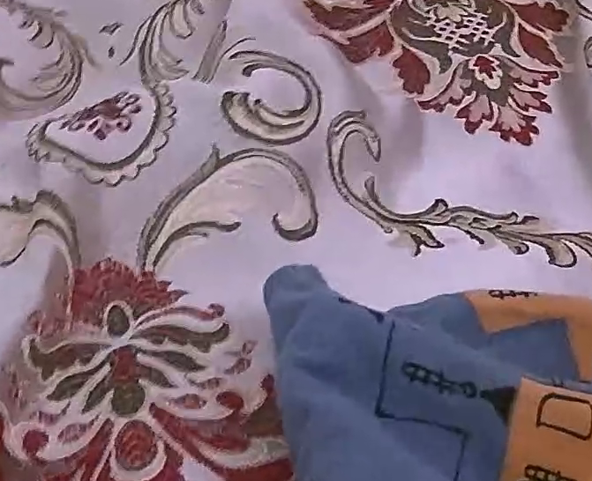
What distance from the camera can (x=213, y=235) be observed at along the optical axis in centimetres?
24.1

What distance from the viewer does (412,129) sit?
299 mm

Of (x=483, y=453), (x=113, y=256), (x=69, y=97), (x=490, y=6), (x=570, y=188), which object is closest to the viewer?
(x=483, y=453)

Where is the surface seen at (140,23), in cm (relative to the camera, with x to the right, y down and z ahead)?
(-8.6, -12.4, 34.8)

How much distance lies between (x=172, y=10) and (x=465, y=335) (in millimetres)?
259

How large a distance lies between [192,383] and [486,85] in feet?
0.720

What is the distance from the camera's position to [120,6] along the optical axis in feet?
1.179

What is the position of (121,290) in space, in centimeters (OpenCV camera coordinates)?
(-5.9, 1.6, 21.5)

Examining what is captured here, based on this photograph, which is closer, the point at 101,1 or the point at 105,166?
the point at 105,166

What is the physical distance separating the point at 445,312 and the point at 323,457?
0.224 feet

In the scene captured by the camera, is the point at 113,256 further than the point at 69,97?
No

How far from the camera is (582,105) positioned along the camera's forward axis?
306 millimetres

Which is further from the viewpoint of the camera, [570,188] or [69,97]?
[69,97]

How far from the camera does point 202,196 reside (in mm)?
246

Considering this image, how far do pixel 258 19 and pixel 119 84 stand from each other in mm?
77

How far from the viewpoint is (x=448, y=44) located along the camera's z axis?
0.326 m

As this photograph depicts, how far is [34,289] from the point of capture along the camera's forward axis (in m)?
0.195

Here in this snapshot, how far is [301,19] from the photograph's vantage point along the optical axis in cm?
32.8

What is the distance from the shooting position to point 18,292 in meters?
0.195

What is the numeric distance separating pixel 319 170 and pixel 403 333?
0.121 metres

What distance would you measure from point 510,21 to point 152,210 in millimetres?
230

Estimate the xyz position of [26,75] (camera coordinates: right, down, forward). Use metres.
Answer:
(-0.135, -0.088, 0.307)

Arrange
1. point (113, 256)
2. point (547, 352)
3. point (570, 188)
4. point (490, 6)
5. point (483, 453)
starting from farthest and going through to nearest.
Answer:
point (490, 6), point (570, 188), point (113, 256), point (547, 352), point (483, 453)
